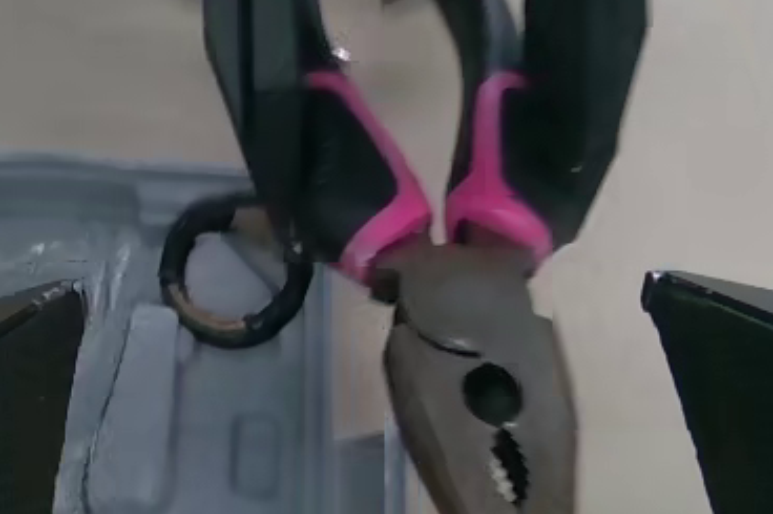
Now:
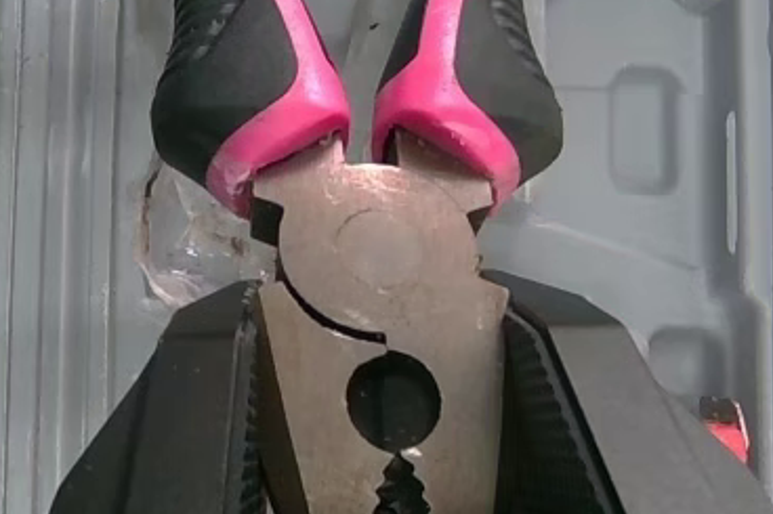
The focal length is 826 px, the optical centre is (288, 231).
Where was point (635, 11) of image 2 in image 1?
[251, 374]
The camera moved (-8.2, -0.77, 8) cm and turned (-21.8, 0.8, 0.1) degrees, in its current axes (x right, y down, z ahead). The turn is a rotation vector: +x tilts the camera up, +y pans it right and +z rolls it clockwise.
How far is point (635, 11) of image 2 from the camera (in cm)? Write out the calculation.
Same point in image 1: (251, 374)
Lens distortion: small
With the camera's turn undone = (251, 374) rotated by (21.8, -0.8, -0.1) degrees = (239, 56)
Parallax in x = 239 - 635 = -396 px
Pixels from centre = 239 - 288 = -49 px
Depth = (focal length * move right - pixels from centre * move ahead) / parallax = (826 * (-8.2) - (-49) * 8) / (-396) = (-6773.2 - (-392)) / (-396) = -6381.2 / (-396) = 16.1 cm
